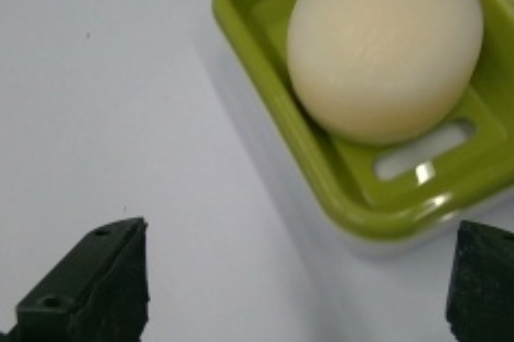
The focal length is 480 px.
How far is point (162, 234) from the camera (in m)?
0.192
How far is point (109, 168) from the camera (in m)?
0.207
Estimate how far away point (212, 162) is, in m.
0.200
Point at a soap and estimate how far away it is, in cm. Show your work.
Location: (384, 44)
Endpoints: (286, 50), (480, 50)
Apparent span = 480 - 286 = 194 px
Real span ≈ 6.4 cm
Depth = focal length * real span / apparent span = 480 * 6.4 / 194 = 15.8 cm
